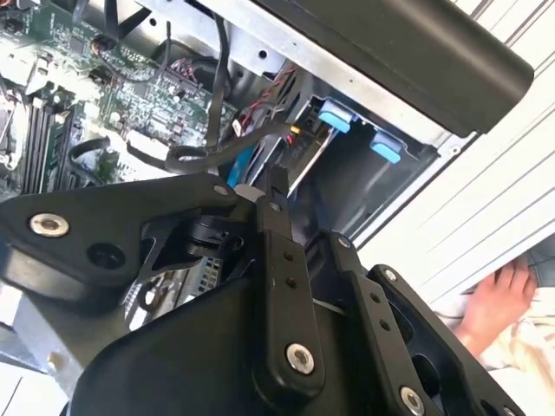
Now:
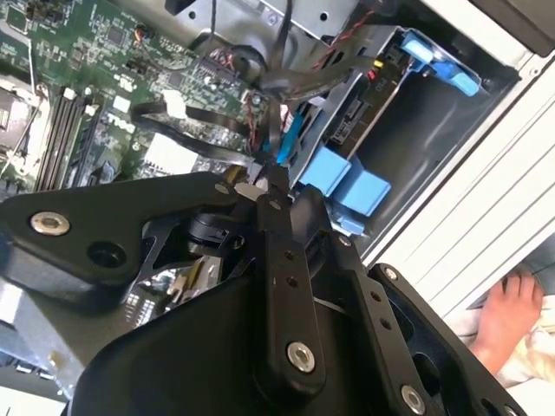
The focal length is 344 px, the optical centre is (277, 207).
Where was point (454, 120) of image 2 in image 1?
[392, 172]
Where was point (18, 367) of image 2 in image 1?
hidden
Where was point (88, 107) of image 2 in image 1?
[57, 115]
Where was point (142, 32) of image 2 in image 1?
[99, 45]
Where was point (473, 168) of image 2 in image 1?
[454, 179]
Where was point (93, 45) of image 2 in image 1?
[56, 53]
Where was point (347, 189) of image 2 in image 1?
hidden
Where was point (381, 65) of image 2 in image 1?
[298, 131]
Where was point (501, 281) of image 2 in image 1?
[495, 271]
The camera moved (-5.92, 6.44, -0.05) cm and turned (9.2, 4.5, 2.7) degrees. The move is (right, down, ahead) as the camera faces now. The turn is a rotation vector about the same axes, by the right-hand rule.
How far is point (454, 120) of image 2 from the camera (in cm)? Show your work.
Match in image 1: (392, 172)
Lens distortion: small
Without the rotation = (392, 172) rotated by (-9.2, -4.5, -2.7) degrees = (362, 223)
Disparity in y = 223 - 120 = 103 px
Pixels from centre = 223 - 207 = 16 px
Depth = (focal length × move down - pixels from centre × move ahead) / disparity = (344 × 6.44 - 16 × (-0.05)) / 103 = (2215.36 - (-0.8)) / 103 = 2216.16 / 103 = 21.5 cm
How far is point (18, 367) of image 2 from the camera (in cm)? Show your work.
Match in image 1: hidden, so can't triangulate
Estimated depth ≈ 31.1 cm
